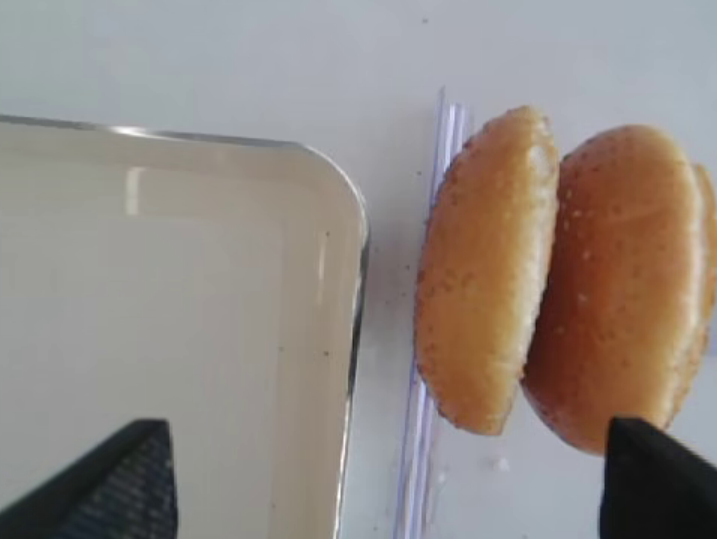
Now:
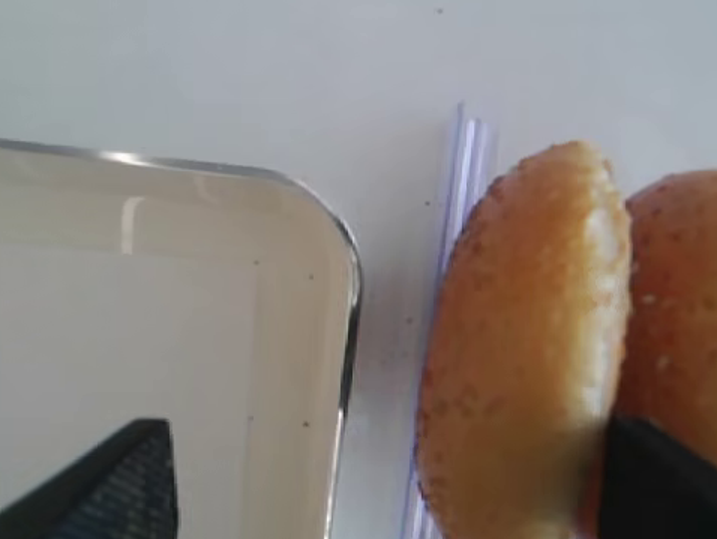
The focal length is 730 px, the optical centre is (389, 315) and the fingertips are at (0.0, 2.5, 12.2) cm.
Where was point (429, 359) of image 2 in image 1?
[422, 266]
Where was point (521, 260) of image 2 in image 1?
[483, 181]
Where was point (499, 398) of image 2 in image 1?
[471, 274]
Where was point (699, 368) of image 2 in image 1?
[610, 253]
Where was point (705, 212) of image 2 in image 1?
[616, 151]
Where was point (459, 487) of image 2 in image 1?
[445, 348]
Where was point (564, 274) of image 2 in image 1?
[512, 187]
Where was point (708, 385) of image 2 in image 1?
[616, 263]
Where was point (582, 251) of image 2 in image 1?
[525, 172]
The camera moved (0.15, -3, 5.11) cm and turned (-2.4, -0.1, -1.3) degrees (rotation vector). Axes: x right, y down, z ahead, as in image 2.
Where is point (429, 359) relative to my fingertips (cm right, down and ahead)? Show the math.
Same point in image 1: (422, 266)
Lens distortion: small
Corrected for the turn = (422, 266) rotated by (2.4, 0.1, 1.3) degrees = (425, 236)
Shift in y = 236 - 359 = -123 px
Pixels from centre = 236 - 315 = -79 px
Depth = (focal length × move down - pixels from centre × move ahead) / shift = (730 × (-3) - (-79) × 5.11) / (-123) = (-2190 - (-403.69)) / (-123) = -1786.31 / (-123) = 14.5 cm
Right of the camera = (x - centre x) × depth / focal length = (429 - 389) × 14.5 / 730 = 0.8 cm
Down from the camera = (y - centre y) × depth / focal length = (359 - 315) × 14.5 / 730 = 0.9 cm
Offset = (right, down, depth) - fingertips = (0.8, 0.9, 14.5) - (0.0, 2.5, 12.2) = (0.8, -1.6, 2.3) cm
Between the fingers? no
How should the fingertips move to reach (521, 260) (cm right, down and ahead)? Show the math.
Same point in image 1: (483, 181)
Lens distortion: small
Corrected for the turn = (483, 181) rotated by (2.4, 0.1, 1.3) degrees = (488, 151)
Shift in y = 151 - 260 = -109 px
Pixels from centre = 151 - 315 = -164 px
Depth = (focal length × move down - pixels from centre × move ahead) / shift = (730 × (-3) - (-164) × 5.11) / (-109) = (-2190 - (-838.04)) / (-109) = -1351.96 / (-109) = 12.4 cm
Right of the camera = (x - centre x) × depth / focal length = (521 - 389) × 12.4 / 730 = 2.2 cm
Down from the camera = (y - centre y) × depth / focal length = (260 - 315) × 12.4 / 730 = -0.9 cm
Offset = (right, down, depth) - fingertips = (2.2, -0.9, 12.4) - (0.0, 2.5, 12.2) = (2.2, -3.4, 0.2) cm
Between the fingers? no
